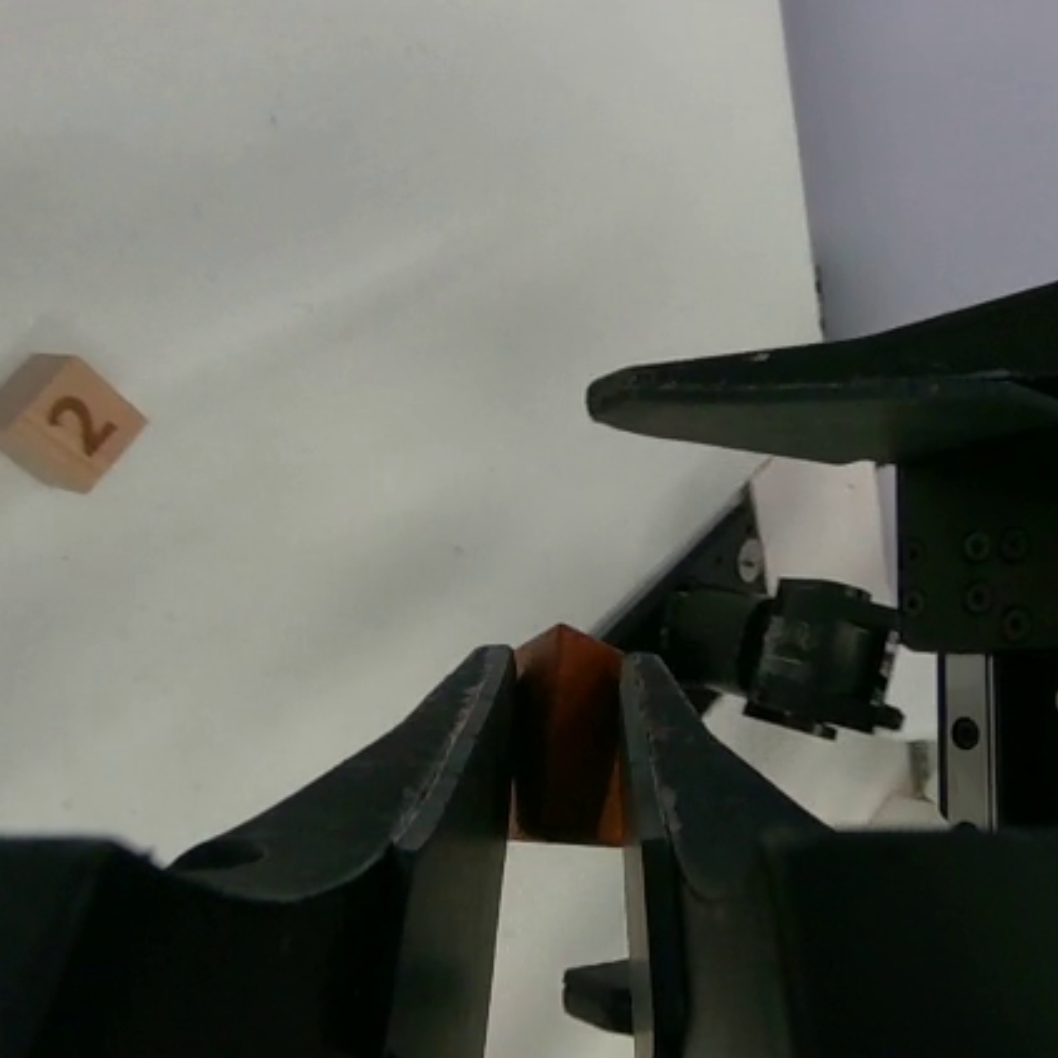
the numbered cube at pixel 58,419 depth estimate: 28 cm
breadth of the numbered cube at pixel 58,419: 4 cm
